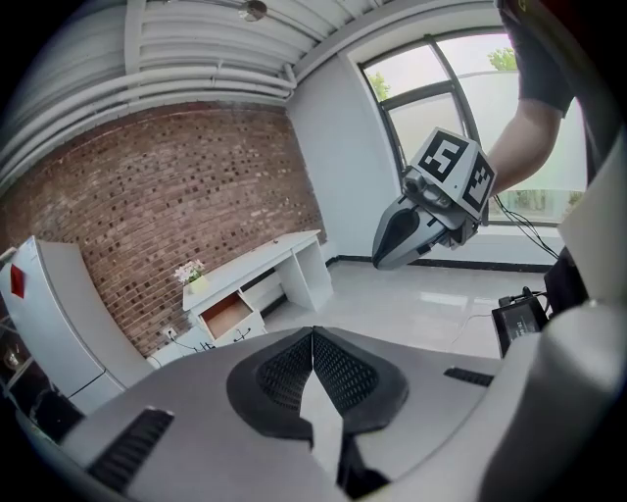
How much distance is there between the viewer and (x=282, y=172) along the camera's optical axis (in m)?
1.79

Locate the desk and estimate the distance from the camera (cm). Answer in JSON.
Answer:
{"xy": [264, 260], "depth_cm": 107.2}

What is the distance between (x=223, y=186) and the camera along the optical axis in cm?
130.5

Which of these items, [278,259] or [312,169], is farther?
[312,169]

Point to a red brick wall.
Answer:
(166,186)

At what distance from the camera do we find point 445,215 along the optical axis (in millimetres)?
136

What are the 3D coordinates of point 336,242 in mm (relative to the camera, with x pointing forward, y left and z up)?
(2358, -367, 151)

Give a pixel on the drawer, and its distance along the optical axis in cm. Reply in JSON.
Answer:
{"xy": [228, 313], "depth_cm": 91.3}

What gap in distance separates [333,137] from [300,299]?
200.7 cm

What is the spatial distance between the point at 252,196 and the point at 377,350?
69.41 inches

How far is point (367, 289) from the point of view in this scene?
5.074ft

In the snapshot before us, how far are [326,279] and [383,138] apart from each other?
1.67 m

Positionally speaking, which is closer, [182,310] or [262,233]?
[182,310]

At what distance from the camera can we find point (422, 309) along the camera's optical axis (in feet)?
3.46

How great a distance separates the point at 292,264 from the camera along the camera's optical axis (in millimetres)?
1334

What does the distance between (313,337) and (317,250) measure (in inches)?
55.43

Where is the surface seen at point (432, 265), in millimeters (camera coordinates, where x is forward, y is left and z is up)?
(1490, -1412, -156)

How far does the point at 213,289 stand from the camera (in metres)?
0.80

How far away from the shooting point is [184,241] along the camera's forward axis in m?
1.08

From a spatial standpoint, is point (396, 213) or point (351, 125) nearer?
point (396, 213)
